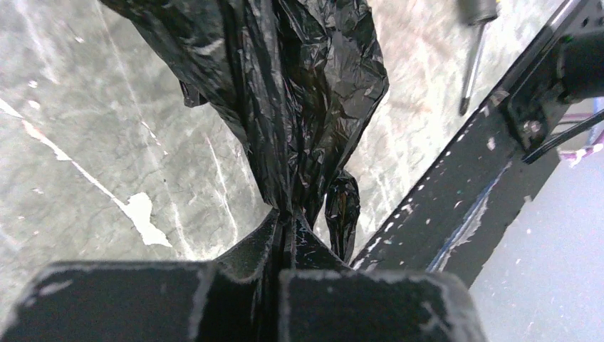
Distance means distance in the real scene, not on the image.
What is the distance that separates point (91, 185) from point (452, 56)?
27.1cm

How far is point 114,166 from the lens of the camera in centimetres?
15.4

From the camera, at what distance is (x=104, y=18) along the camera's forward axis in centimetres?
14.7

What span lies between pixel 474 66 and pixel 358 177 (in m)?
0.149

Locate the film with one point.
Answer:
(285,92)

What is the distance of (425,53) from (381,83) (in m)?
0.155

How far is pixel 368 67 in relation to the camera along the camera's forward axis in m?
0.112

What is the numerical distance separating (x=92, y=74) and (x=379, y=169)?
0.185 metres

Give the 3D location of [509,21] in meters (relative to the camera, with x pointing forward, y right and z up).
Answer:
(0.283, 0.194, 0.141)

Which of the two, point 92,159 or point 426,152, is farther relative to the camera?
point 426,152

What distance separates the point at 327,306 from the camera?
3.1cm

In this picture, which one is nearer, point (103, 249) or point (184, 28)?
point (184, 28)

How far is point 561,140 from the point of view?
27.7 cm

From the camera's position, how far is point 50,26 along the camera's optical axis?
13.9 centimetres

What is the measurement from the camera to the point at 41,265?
0.144 metres

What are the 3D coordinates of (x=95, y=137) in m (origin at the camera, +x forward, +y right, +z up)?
(0.150, -0.101, 0.018)

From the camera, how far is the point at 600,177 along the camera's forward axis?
0.377 m

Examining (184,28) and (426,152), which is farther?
(426,152)
